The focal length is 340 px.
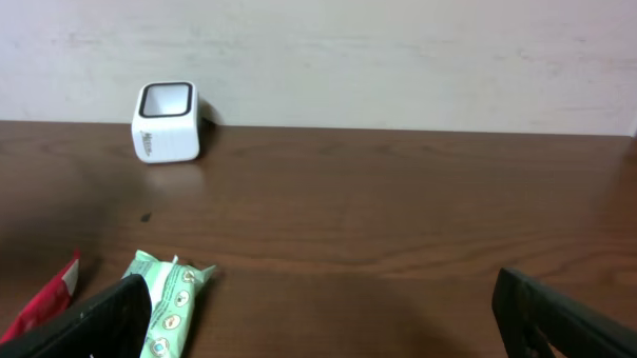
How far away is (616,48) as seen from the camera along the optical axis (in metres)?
0.513

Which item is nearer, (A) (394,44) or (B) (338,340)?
(B) (338,340)

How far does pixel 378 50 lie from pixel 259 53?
183 mm

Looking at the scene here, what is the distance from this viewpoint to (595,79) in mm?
538

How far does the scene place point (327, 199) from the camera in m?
0.416

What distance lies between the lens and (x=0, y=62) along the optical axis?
550 millimetres

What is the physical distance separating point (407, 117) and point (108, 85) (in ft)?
1.660

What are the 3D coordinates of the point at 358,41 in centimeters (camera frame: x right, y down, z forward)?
(6.0, -20.9, 51.8)

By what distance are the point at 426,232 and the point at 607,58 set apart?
43.4 centimetres

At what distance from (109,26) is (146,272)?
1.416 ft

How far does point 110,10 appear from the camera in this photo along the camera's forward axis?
0.504 m

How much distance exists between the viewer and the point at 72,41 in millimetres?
529

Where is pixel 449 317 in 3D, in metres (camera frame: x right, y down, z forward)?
(0.106, 0.112, 0.276)

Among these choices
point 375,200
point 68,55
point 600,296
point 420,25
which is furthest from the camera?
point 68,55

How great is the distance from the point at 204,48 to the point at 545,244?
1.725ft

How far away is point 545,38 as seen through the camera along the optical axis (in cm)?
50.8

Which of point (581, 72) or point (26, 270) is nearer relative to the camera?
point (26, 270)

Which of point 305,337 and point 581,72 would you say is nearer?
point 305,337

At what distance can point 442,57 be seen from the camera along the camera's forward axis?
1.729ft

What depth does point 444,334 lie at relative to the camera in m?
0.263

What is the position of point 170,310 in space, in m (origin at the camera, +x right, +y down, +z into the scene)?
(-0.108, 0.096, 0.247)

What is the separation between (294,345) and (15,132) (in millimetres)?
616

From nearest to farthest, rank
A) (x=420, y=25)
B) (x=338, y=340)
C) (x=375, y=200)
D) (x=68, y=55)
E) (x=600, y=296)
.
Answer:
(x=338, y=340)
(x=600, y=296)
(x=375, y=200)
(x=420, y=25)
(x=68, y=55)
